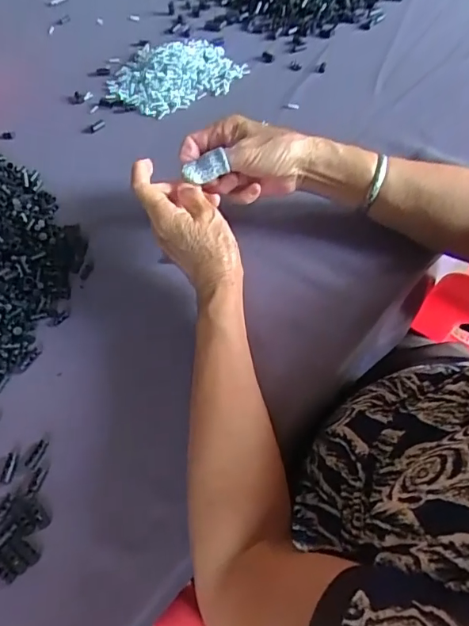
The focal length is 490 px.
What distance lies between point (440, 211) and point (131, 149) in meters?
0.440

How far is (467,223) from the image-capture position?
0.455 metres

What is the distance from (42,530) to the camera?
1.251 feet

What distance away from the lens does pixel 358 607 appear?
209mm

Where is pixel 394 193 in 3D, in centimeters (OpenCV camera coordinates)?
(14.9, -11.1, 45.7)

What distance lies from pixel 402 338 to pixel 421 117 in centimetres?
28.1

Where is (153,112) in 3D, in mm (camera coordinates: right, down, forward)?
(-108, -266, 648)

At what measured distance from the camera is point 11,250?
50.8 centimetres

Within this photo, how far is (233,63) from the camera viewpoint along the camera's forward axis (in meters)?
0.681

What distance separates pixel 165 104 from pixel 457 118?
1.208 ft

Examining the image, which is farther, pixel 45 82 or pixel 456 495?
pixel 45 82

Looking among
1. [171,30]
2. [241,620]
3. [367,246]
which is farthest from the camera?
[171,30]

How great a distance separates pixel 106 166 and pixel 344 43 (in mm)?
381

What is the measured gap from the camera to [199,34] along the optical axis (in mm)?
732

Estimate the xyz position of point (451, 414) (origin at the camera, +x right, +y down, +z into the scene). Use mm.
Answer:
(146, 68, 328)

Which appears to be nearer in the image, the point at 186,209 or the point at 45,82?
the point at 186,209

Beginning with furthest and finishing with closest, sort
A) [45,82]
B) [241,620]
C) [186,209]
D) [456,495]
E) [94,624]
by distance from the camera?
[45,82], [186,209], [94,624], [241,620], [456,495]

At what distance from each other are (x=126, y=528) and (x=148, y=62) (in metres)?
0.597

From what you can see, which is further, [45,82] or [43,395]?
[45,82]

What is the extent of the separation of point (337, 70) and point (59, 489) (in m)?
0.612

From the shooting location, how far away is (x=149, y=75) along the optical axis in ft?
2.185

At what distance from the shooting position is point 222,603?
289mm

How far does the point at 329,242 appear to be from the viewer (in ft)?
1.679
